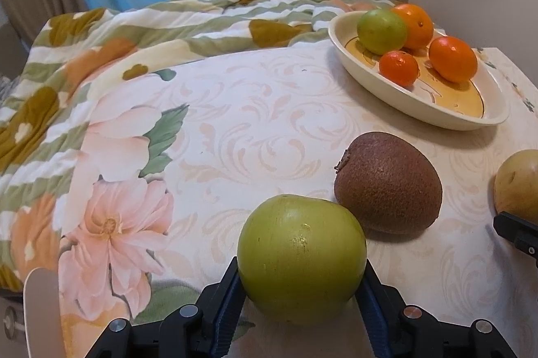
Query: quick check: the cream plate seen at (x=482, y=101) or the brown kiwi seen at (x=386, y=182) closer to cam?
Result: Going with the brown kiwi.
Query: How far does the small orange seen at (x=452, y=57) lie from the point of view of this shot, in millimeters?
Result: Somewhere near 195 millimeters.
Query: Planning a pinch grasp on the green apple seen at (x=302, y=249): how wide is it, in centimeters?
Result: Probably around 4.9 centimeters.
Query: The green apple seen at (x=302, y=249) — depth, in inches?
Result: The depth is 3.3 inches.
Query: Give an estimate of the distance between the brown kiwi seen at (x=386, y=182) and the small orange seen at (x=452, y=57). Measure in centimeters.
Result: Best guess: 19.6 centimeters.
